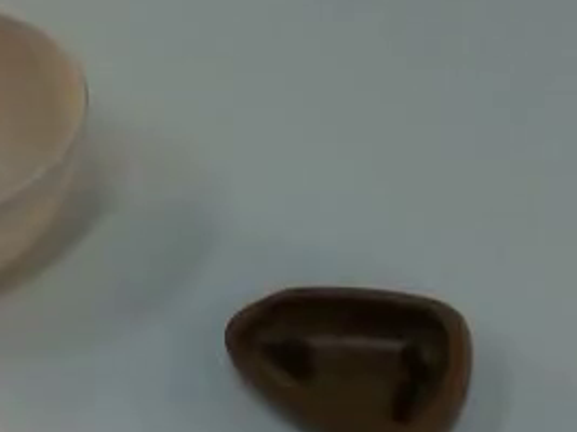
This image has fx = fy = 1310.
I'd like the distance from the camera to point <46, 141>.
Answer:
Roughly 22.7 inches.
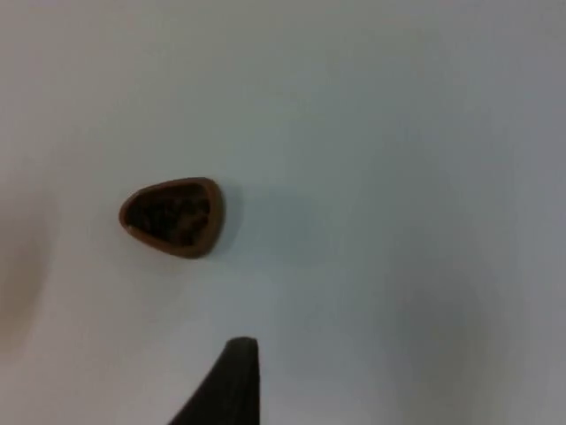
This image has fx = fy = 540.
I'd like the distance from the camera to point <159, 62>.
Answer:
Roughly 23.0 inches.
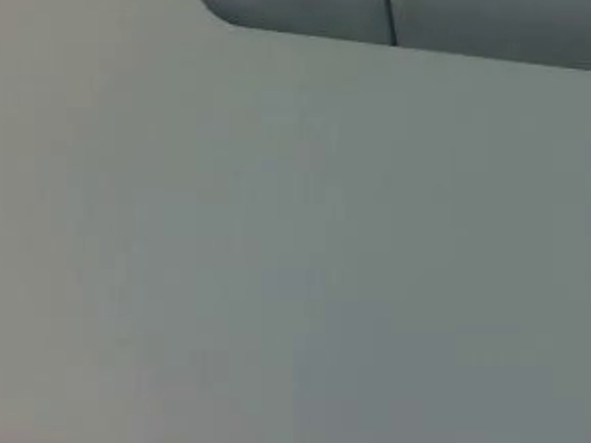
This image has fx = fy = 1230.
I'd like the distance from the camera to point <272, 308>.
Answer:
Roughly 23.9 inches.
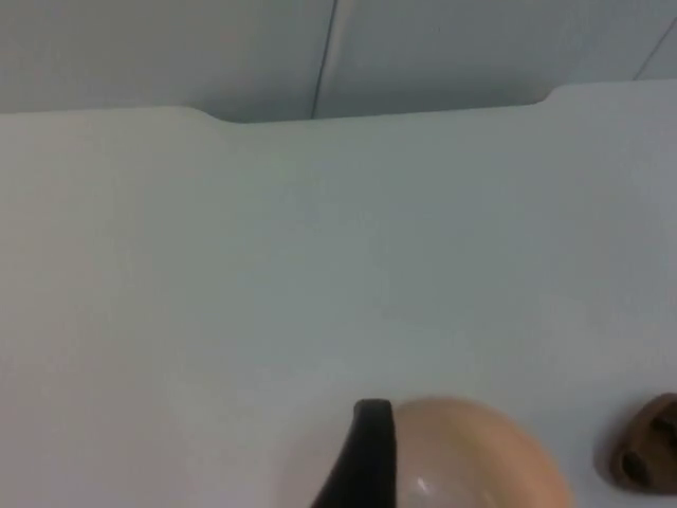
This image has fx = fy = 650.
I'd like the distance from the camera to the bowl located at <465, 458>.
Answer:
Roughly 16.9 inches.
